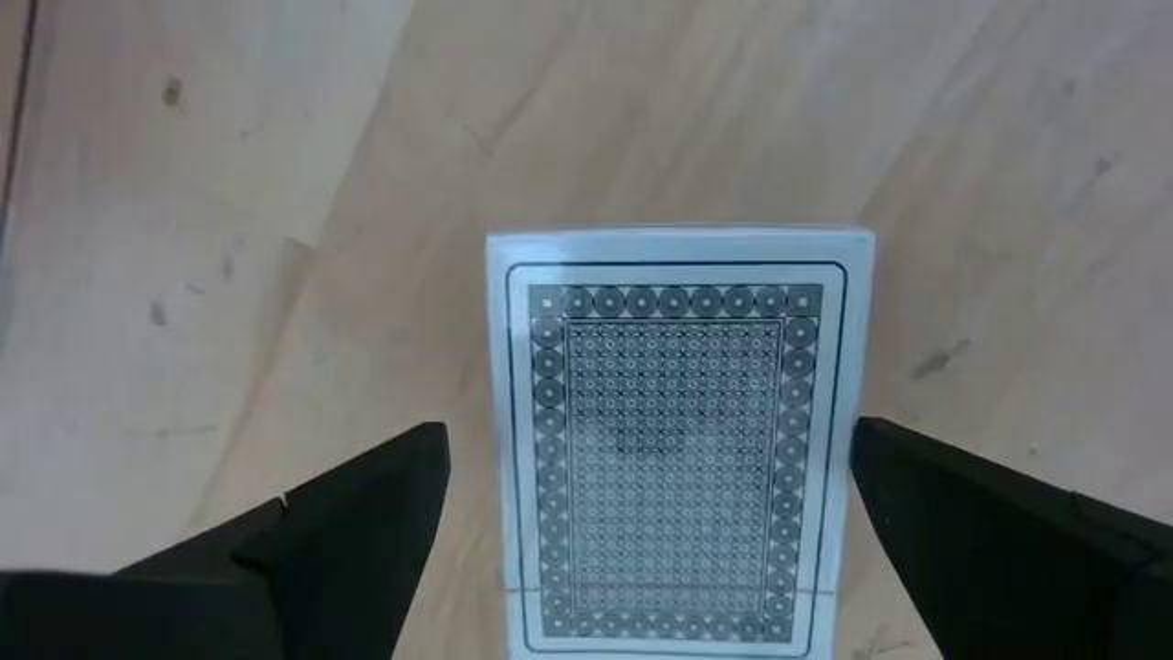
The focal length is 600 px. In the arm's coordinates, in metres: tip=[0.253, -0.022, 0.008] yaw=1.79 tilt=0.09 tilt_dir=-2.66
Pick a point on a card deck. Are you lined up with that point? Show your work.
Card deck: pixel (682, 437)
Going straight down, the gripper lands at: (645, 437)
Error right in the picture ≈ 0.006 m
Error up in the picture ≈ 0.001 m
Picture right, in the arm's axes = (cos(yaw), sin(yaw)) = (cos(1.79), sin(1.79)) = (-0.217, 0.976)
Picture up, in the arm's axes = (-sin(yaw), cos(yaw)) = (-0.976, -0.217)
Move = error right × picture right + error up × picture up = 0.006 × (-0.217, 0.976) + 0.001 × (-0.976, -0.217) = (-0.002, 0.006) m
New position = tip + move = (0.253, -0.022) + (-0.002, 0.006) = (0.251, -0.016) m
Distance to move = √((-0.002)² + 0.006²) = 0.006 m
Lined up (within 0.02 m)? 0.006 < 0.02, so yes
